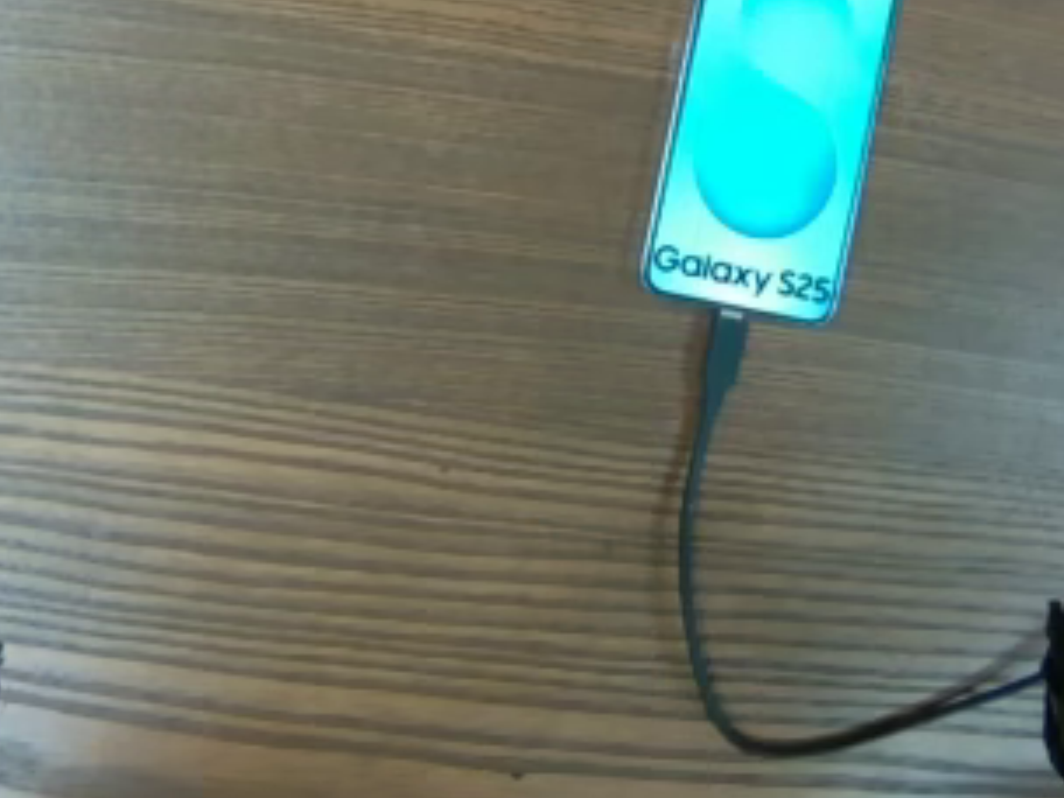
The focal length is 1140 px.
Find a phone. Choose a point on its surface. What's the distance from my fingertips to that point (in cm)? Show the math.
Where the fingertips would meet: pixel (530, 656), depth ≈ 9.5 cm
Phone: pixel (761, 180), depth ≈ 39.0 cm
Ahead = object depth - fingertip depth = 39.0 - 9.5 = 29.5 cm
Right of the fingertips ≈ 7.6 cm
Down from the fingertips ≈ -5.9 cm
Total distance = √(ahead² + right² + down²) = √(29.5² + 7.6² + (-5.9)²) = 31.0 cm
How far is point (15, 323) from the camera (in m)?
0.352
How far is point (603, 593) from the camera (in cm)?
39.2
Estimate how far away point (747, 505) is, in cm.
40.0
